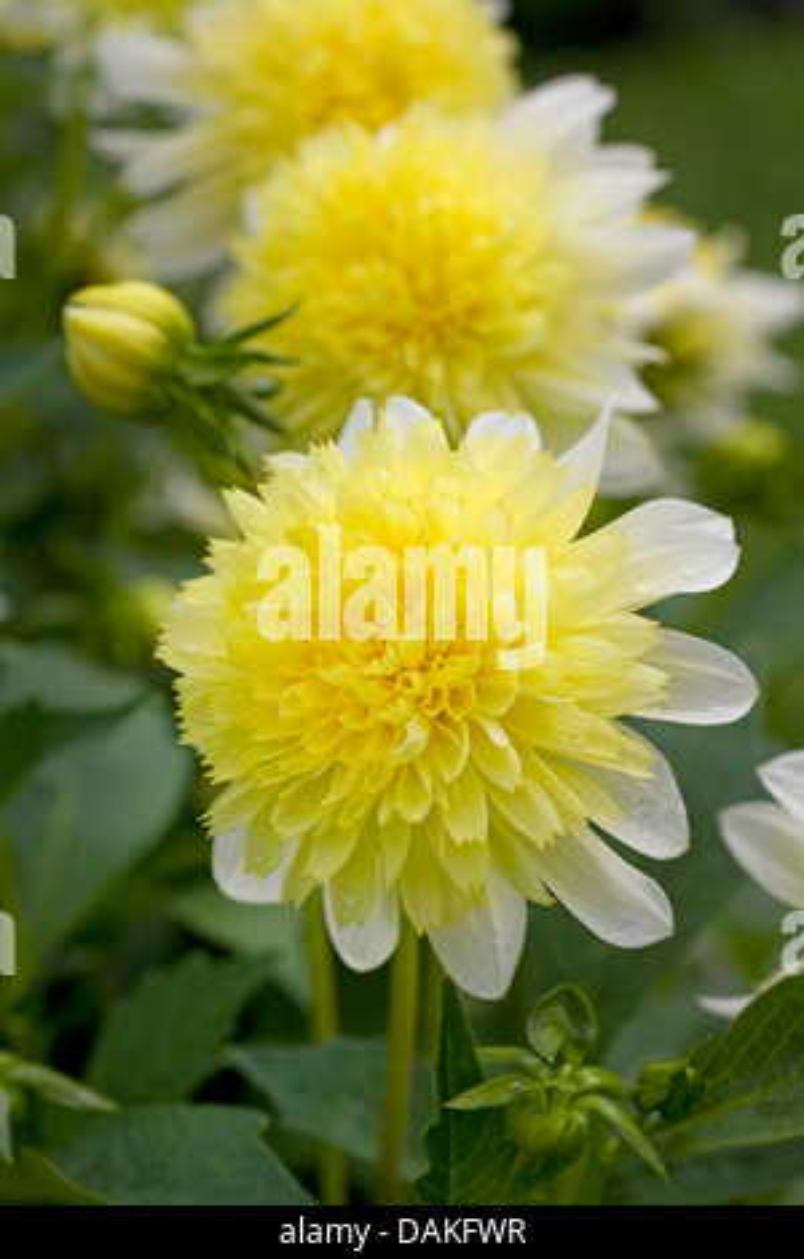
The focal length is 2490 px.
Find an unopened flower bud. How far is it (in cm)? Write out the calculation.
Position in the image: (124, 344)
Endpoints: (108, 413), (140, 282)
Size in pixels = sqrt((140 - 108)^2 + (413 - 282)^2) = 135 px
Actual size ≈ 2.5 cm
Distance from the camera = focal length * actual size / size in pixels = 2490 * 2.5 / 135 = 46.1 cm
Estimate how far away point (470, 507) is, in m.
0.379
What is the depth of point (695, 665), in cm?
38.1
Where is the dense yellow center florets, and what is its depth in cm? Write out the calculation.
Position in the image: (406, 703)
Endpoints: (288, 896), (545, 456)
Size in pixels = sqrt((545 - 288)^2 + (896 - 456)^2) = 510 px
Actual size ≈ 7.7 cm
Distance from the camera = focal length * actual size / size in pixels = 2490 * 7.7 / 510 = 37.6 cm
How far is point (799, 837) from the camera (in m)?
0.401
